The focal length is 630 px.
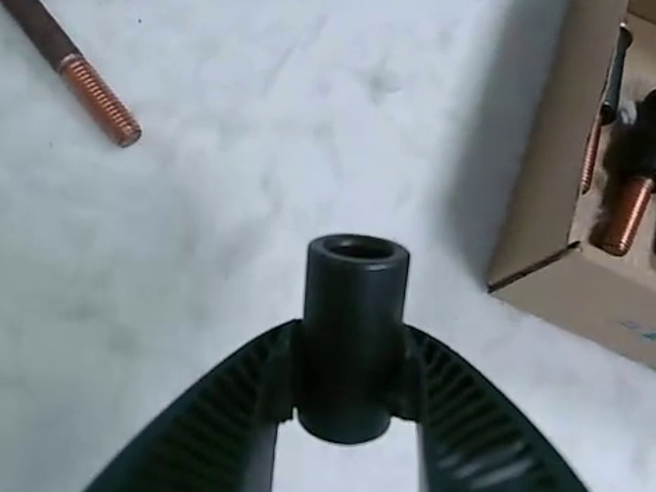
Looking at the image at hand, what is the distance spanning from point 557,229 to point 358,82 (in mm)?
90

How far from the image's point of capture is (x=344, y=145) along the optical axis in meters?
0.214

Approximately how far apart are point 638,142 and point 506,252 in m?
0.073

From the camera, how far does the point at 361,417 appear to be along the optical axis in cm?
12.1

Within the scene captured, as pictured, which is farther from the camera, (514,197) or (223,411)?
(514,197)

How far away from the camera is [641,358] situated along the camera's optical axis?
0.658 ft

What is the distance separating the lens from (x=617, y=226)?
0.214 m

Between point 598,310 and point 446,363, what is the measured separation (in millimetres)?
90

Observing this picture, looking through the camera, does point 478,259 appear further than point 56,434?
Yes

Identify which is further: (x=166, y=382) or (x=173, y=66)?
(x=173, y=66)

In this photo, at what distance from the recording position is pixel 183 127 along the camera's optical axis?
0.207 meters

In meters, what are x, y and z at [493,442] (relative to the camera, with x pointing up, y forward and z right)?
(-0.030, 0.095, 0.025)

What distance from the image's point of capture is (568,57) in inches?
8.80

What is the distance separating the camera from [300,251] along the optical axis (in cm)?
20.0

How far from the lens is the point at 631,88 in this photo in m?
0.240

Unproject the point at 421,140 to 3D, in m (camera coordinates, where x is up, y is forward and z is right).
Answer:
(0.037, 0.219, 0.033)

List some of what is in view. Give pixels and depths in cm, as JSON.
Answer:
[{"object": "cardboard box", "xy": [559, 190], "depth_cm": 18.3}, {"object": "bolt", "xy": [48, 36], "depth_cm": 19.7}, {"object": "black sleeve", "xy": [354, 331], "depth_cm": 11.7}]

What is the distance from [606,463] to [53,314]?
0.171 metres
